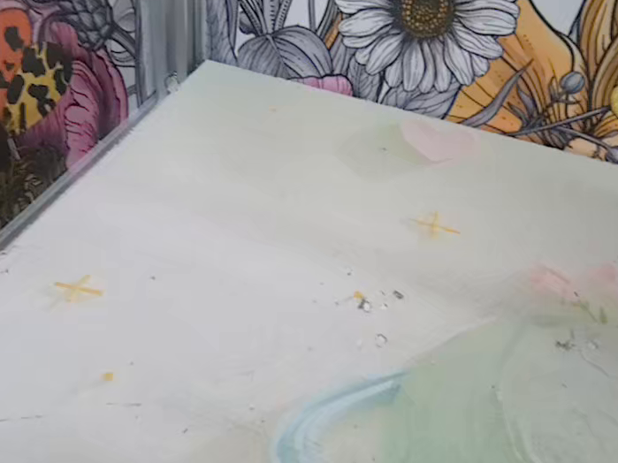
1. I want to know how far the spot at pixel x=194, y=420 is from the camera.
0.233 meters
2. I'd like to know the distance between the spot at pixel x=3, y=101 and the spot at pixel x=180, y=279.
0.158 meters
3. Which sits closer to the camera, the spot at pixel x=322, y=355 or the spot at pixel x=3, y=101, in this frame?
the spot at pixel x=322, y=355
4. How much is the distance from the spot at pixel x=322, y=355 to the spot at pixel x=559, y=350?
0.115 meters
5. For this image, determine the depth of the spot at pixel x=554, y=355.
0.283 meters
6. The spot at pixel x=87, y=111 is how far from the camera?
0.427 meters
